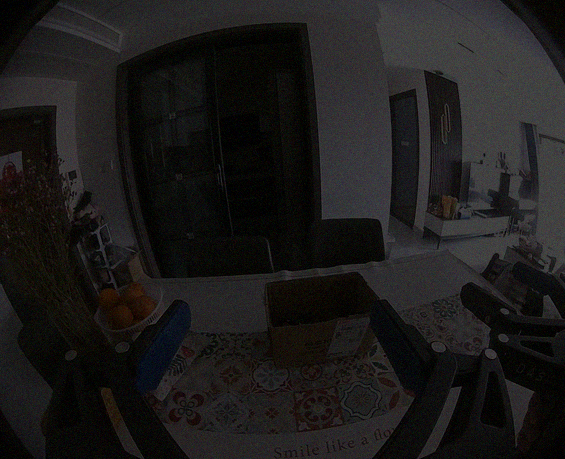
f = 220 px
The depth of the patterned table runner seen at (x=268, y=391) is 0.39 m.
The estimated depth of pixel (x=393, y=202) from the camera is 3.61 m.
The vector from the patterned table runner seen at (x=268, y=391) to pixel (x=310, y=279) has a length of 0.28 m.
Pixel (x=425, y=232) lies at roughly 2.55 m from the camera.
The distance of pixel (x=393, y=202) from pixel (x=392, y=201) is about 0.04 m.
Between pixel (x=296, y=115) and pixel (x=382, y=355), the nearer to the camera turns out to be pixel (x=382, y=355).
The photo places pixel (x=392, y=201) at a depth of 3.60 m.
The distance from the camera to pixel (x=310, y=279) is 0.52 m.
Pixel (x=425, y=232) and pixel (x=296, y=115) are 2.34 m apart.
